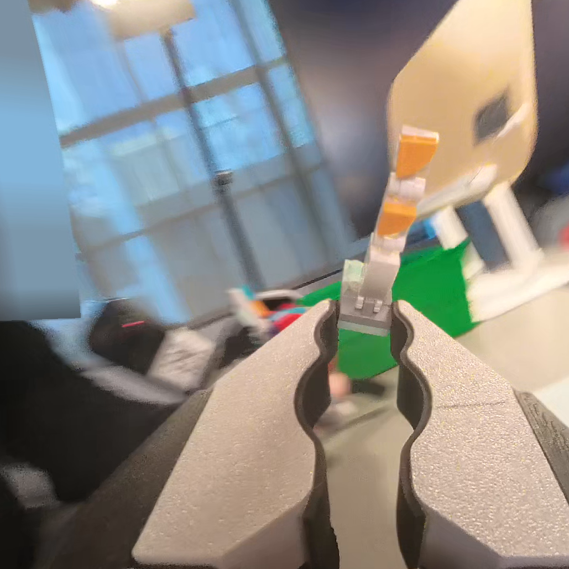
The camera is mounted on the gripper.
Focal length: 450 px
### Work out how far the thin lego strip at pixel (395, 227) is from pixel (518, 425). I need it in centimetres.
5.5 cm.

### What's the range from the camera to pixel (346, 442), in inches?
13.8 in.

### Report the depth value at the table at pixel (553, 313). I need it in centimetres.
43.2 cm.

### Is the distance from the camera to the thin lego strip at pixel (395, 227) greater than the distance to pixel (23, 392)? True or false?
False.

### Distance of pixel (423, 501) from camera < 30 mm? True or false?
False.

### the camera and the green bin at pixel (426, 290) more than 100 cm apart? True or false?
False.

